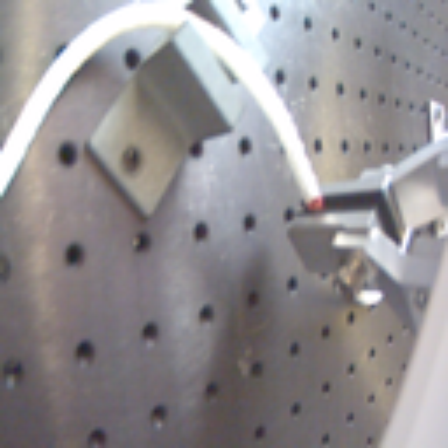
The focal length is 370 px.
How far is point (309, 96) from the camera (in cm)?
17.8
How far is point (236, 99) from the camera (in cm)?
11.4
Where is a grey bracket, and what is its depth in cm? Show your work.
Position in the image: (180, 96)
Edge pixels: (130, 85), (191, 142)
Apparent size = sqrt((191 - 130)**2 + (142 - 85)**2) = 83 px
Physical size ~ 2.7 cm
Depth = focal length * physical size / apparent size = 370 * 2.7 / 83 = 12.0 cm
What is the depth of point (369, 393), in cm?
21.9
